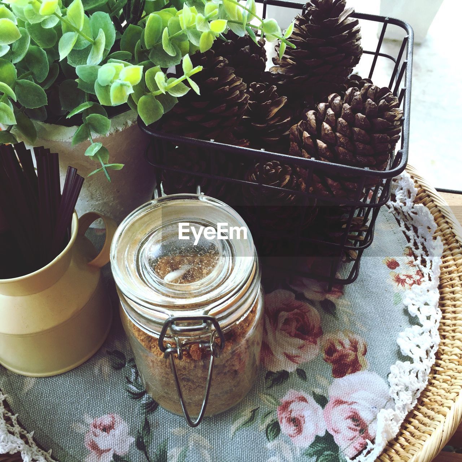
How wide must the gripper open to fit around the mug handle at (107, 239)? No need to be exact.
0.02 metres
Jaw opening for the large pine cone at (349, 134)? No need to be exact.
0.07 metres
How wide should I open the fingers to get around the jar glass lid at (183, 253)? No need to be exact.
0.08 metres
